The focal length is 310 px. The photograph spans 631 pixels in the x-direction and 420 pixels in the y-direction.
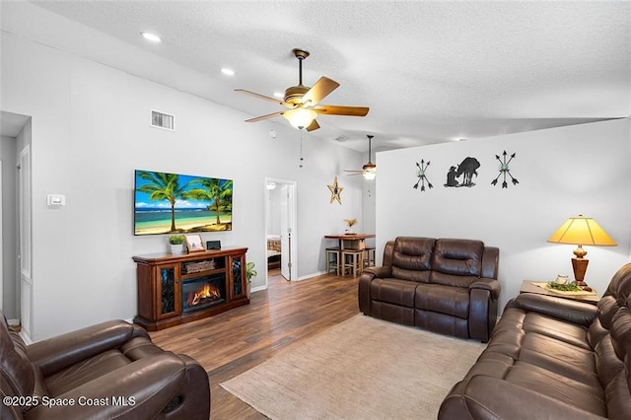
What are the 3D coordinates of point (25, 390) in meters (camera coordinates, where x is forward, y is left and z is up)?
(1.26, 1.18, -0.73)

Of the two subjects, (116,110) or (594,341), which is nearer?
(594,341)

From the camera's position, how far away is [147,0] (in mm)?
2463

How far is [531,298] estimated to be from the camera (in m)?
2.93

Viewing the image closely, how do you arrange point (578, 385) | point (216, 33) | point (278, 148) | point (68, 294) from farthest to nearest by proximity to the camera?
point (278, 148) → point (68, 294) → point (216, 33) → point (578, 385)

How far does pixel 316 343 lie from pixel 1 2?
167 inches

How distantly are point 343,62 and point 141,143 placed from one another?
2.85m

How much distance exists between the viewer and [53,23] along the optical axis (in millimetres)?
2902

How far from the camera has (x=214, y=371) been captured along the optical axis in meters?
2.84

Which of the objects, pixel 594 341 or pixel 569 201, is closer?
pixel 594 341

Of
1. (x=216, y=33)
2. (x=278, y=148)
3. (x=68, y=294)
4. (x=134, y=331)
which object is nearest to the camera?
(x=134, y=331)

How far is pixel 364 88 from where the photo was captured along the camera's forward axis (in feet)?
13.7

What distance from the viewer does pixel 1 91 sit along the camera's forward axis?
3.10 metres

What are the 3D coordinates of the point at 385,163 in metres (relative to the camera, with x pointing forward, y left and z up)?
(5.36, -1.21, 0.80)

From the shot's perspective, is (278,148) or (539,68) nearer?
(539,68)

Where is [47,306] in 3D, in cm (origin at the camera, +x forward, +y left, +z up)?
(339, 291, -105)

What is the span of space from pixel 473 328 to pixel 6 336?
3809mm

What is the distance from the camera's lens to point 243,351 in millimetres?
3250

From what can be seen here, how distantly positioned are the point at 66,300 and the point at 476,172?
5.44m

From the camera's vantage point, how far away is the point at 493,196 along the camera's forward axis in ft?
14.3

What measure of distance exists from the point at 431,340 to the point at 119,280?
12.7ft

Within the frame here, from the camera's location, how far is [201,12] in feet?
8.46

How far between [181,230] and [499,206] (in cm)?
450
